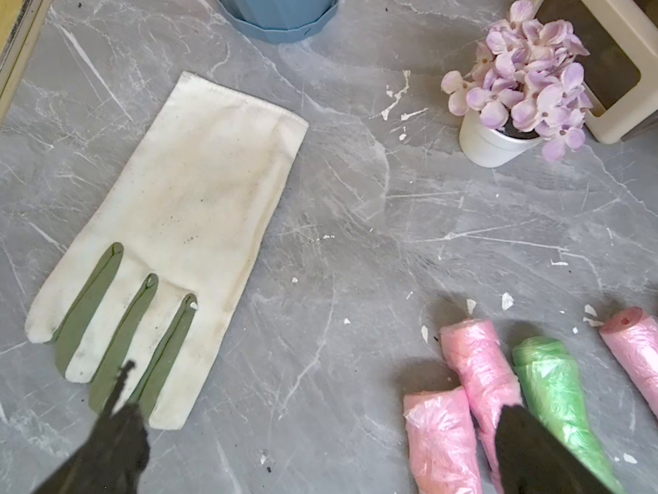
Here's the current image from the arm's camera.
[INFO] the pink rolls at (447,475) from fingertips, gripper axes: Right 8.1 centimetres, down 16.9 centimetres and forward 9.0 centimetres.
